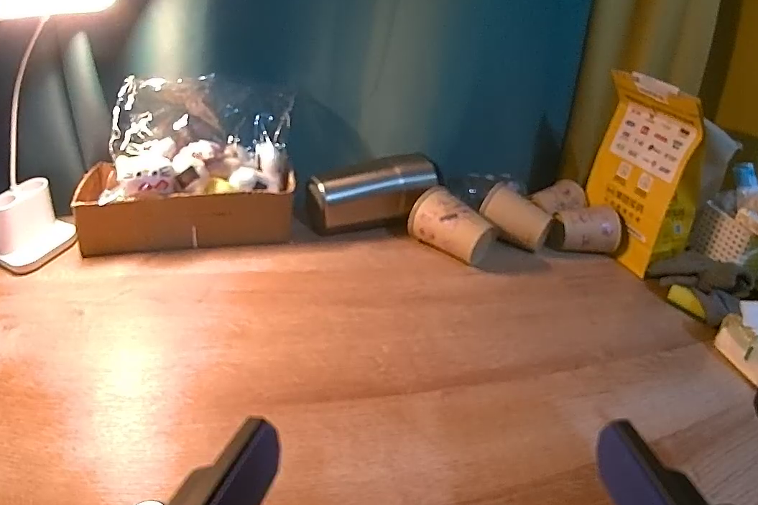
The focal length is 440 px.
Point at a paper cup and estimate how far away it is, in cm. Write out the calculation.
Pixel: (446, 224)
Edge pixels: (437, 248), (466, 204)
Span in the image = sqrt((466 - 437)^2 + (248 - 204)^2) = 53 px
Real span: about 6.0 cm
Distance = focal length * real span / span in the image = 440 * 6.0 / 53 = 49.8 cm
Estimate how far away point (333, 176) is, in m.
0.489
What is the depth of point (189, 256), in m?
0.421
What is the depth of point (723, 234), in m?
0.522
